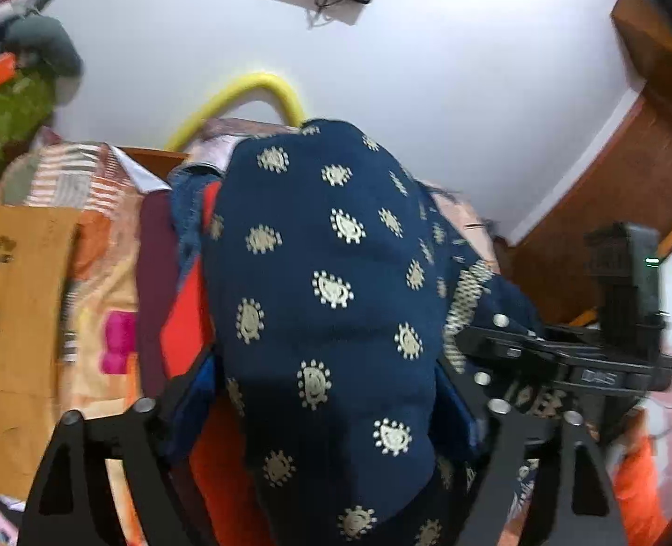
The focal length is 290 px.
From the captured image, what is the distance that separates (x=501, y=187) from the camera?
1640 millimetres

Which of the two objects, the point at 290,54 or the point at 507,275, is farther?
the point at 507,275

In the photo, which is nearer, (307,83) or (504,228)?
(307,83)

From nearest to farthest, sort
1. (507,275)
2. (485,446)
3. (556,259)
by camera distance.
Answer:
(485,446)
(556,259)
(507,275)

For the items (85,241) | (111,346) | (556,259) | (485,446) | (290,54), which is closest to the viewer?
(485,446)

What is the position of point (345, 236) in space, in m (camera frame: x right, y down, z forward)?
(0.003, -0.011, 0.090)

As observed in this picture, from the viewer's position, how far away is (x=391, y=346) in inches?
3.21

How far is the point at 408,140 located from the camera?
4.251 feet

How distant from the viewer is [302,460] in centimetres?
7.3

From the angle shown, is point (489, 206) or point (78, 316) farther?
point (489, 206)

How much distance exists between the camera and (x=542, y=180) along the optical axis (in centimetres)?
160.4

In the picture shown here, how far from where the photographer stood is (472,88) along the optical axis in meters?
1.056

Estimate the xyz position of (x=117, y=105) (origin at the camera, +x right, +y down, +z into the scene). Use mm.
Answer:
(-931, -725, 807)

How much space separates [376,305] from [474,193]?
1877 mm

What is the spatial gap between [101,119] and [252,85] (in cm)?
72.8

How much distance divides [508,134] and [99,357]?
187.4 cm

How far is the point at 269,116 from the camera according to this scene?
3.468 ft

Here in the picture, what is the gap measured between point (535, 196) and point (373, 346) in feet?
7.583

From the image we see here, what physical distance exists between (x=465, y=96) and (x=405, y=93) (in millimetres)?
321

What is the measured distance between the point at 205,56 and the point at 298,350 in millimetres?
1205

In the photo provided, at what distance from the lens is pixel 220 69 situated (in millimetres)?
850

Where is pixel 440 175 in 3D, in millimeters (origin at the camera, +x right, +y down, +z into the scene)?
(601, -557, 1508)

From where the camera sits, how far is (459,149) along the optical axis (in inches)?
53.86
